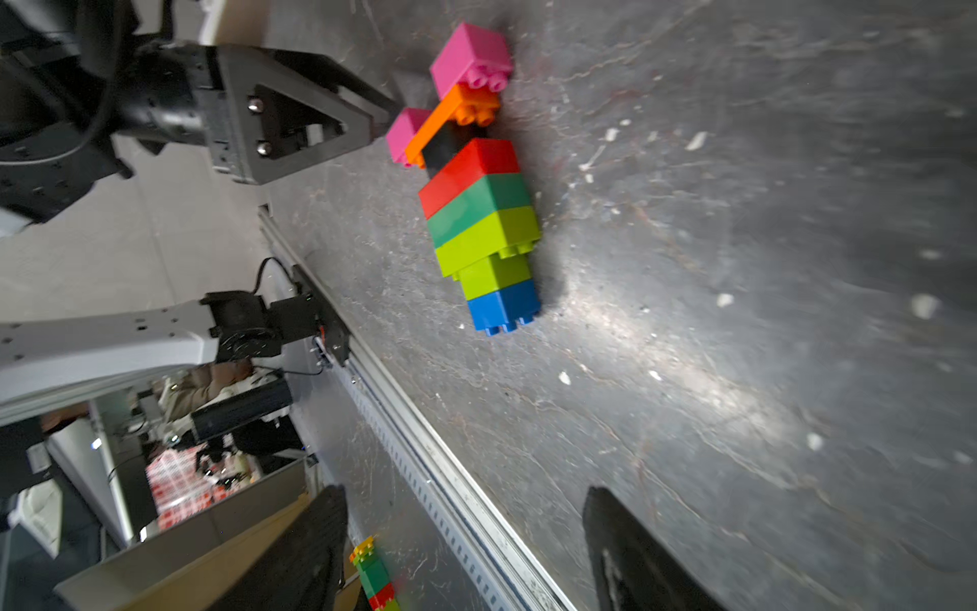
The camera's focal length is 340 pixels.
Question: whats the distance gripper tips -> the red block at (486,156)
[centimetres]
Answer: The gap is 16.1 cm.

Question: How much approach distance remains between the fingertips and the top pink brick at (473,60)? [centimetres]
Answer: 14.9 cm.

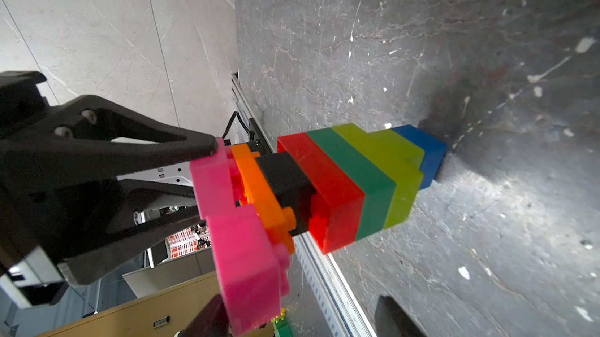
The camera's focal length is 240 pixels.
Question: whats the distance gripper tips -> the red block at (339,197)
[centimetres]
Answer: The gap is 4.7 cm.

